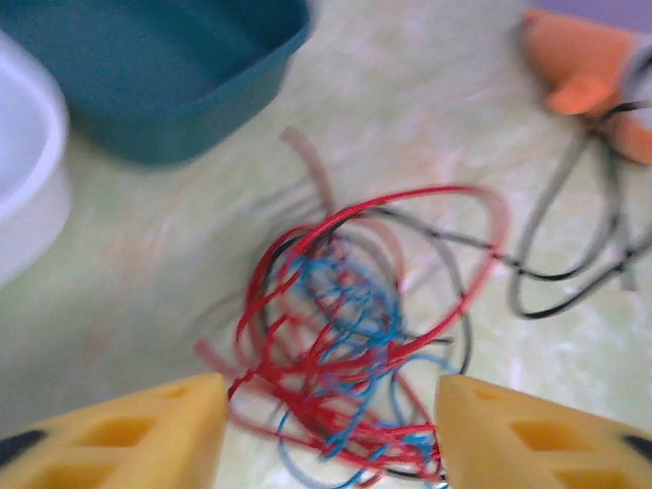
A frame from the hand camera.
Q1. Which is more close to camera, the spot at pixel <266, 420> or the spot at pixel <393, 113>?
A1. The spot at pixel <266, 420>.

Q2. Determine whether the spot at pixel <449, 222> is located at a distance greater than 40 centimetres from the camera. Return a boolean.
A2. False

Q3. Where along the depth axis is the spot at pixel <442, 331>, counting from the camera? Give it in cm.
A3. 24.2 centimetres.

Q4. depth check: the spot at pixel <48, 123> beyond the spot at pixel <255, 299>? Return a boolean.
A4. False

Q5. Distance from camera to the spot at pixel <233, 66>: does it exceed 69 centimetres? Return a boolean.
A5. False

